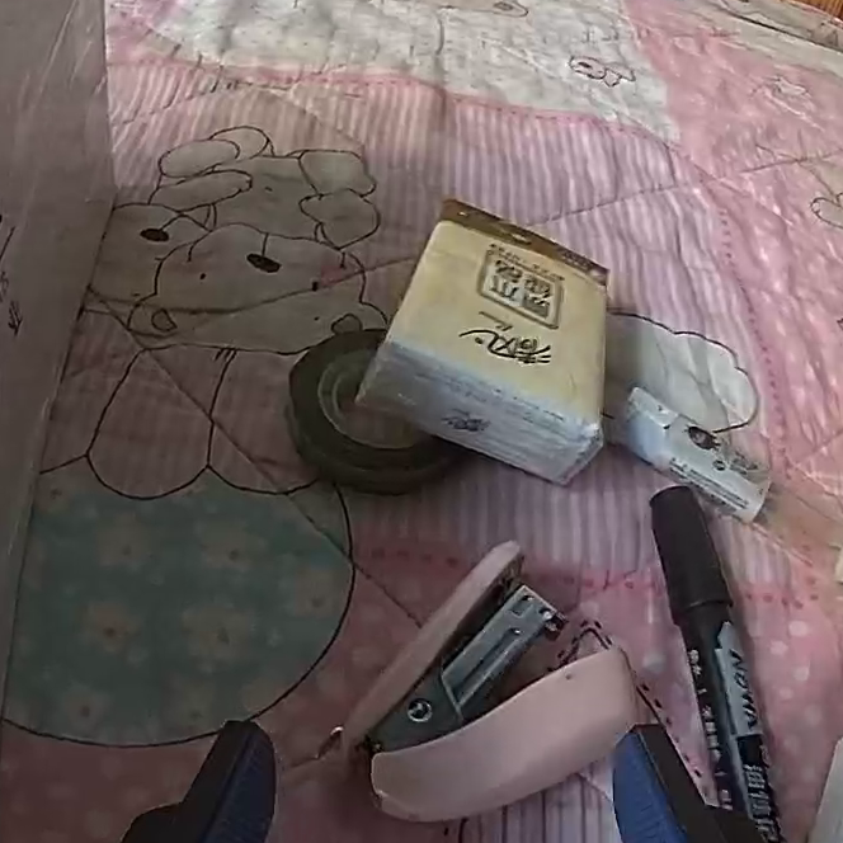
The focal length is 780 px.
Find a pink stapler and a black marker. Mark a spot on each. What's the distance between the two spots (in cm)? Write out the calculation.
Pink stapler: pixel (439, 733), depth ~ 14.8 cm
Black marker: pixel (700, 601), depth ~ 18.2 cm
Gap in the image plane ~ 6.7 cm
Depth gap = 18.2 - 14.8 = 3.4 cm
Total distance = sqrt(gap in the image plane**2 + depth gap**2) = sqrt(6.7**2 + 3.4**2) = 7.5 cm
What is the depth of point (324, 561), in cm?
18.2
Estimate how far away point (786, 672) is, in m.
0.19
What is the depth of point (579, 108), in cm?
30.5
